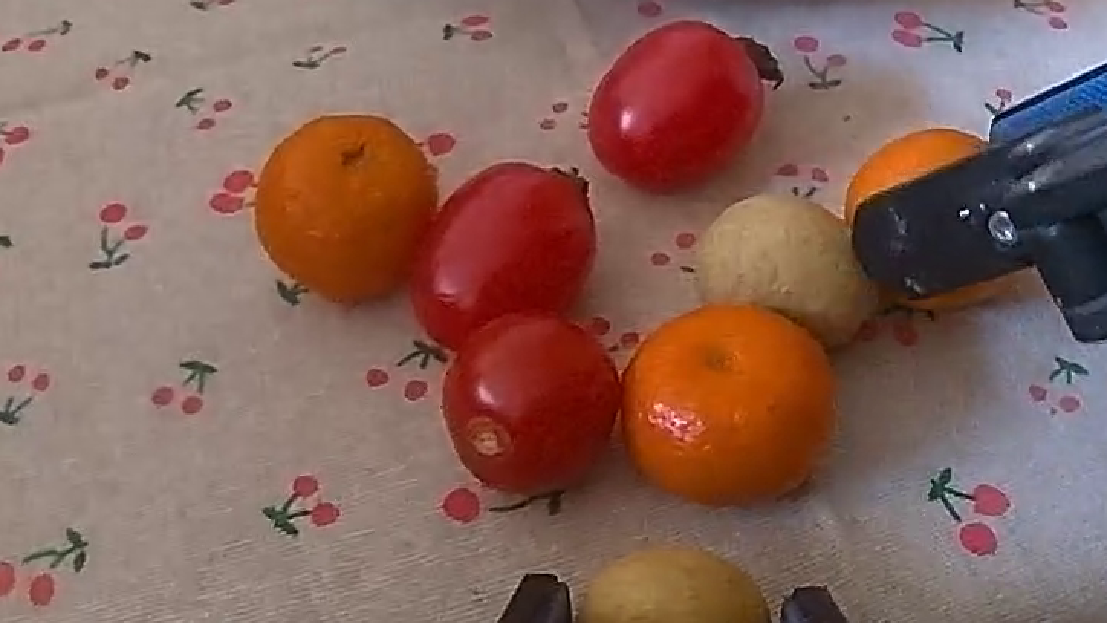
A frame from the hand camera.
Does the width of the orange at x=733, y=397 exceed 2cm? Yes.
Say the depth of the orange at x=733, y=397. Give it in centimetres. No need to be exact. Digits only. 17
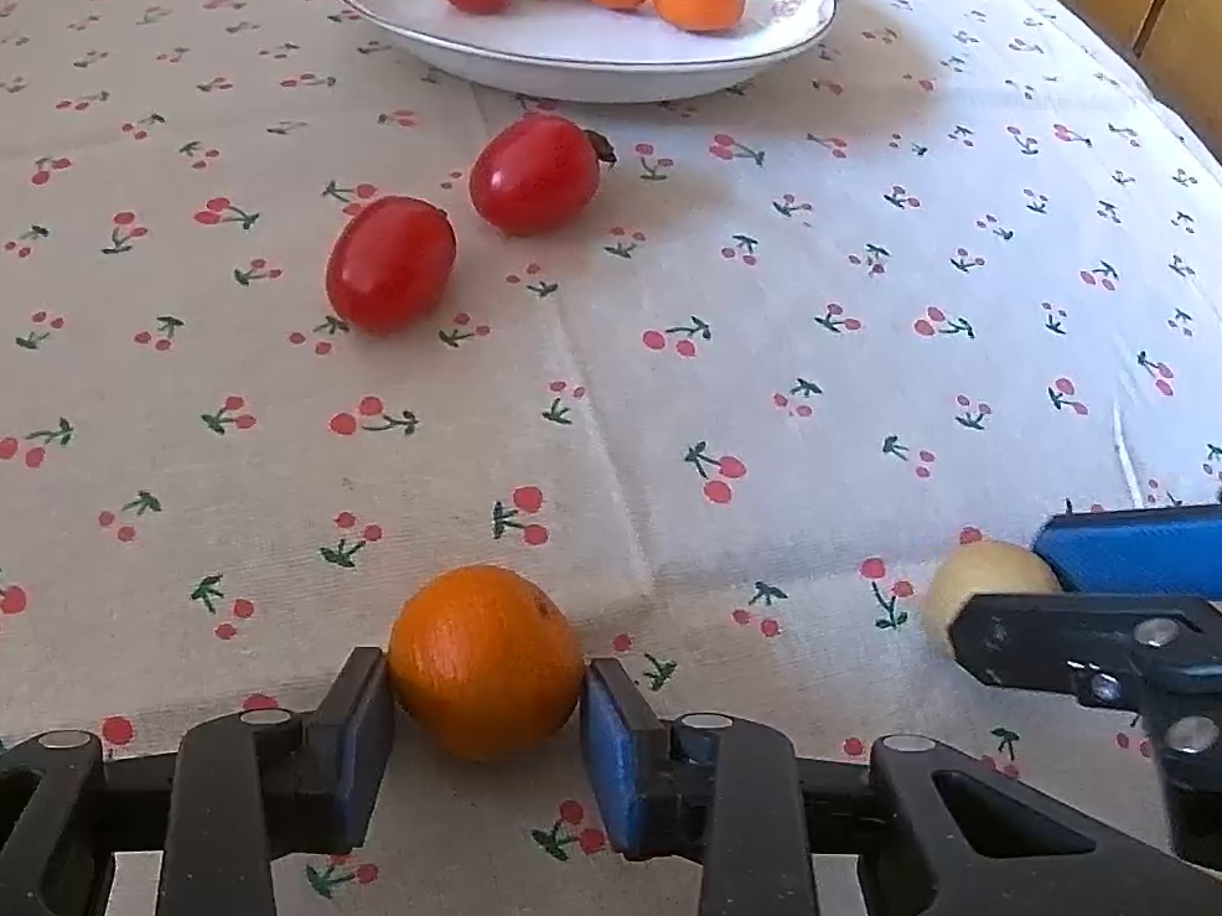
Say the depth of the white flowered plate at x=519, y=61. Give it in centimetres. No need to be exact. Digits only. 25
